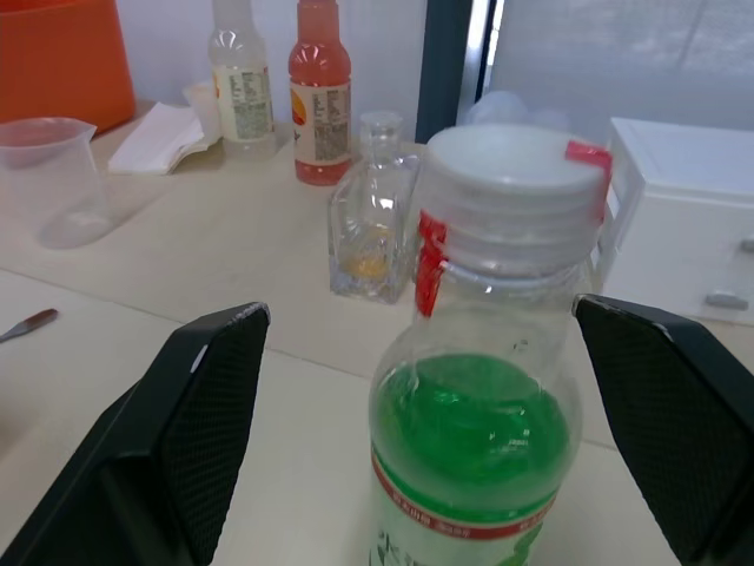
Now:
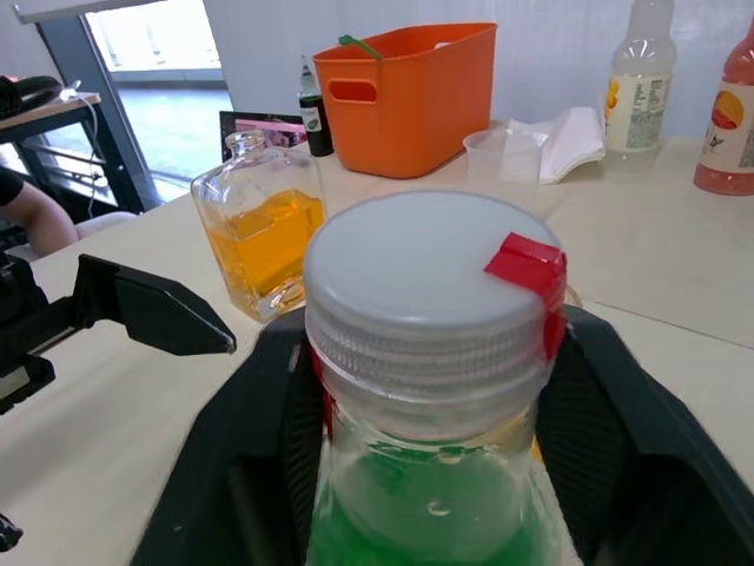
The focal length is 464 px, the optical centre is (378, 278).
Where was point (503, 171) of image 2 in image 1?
[43, 165]
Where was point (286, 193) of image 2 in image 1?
out of view
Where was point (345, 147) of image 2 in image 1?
out of view
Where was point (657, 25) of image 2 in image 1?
[240, 17]
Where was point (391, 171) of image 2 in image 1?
out of view
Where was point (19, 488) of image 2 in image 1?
out of view
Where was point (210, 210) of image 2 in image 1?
out of view
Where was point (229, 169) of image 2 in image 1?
out of view
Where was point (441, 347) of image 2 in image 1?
moved
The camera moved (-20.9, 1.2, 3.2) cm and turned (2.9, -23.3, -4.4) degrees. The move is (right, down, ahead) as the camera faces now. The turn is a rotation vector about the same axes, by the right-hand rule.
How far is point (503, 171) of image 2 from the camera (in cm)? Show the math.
Same point in image 1: (43, 165)
Lens distortion: small
Corrected for the turn = (43, 165) rotated by (-2.9, 23.3, 4.4) degrees = (283, 192)
Disparity in x = 283 − 503 = -220 px
Pixels from centre = 283 − 378 = -95 px
Depth = (focal length × move right − pixels from centre × move ahead) ÷ disparity = (464 × (-20.9) − (-95) × 3.2) ÷ (-220) = (-9697.6 − (-304)) ÷ (-220) = -9393.6 ÷ (-220) = 42.7 cm
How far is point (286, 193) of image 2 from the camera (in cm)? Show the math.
Same point in image 1: out of view, so can't triangulate
Depth ≈ 35.9 cm
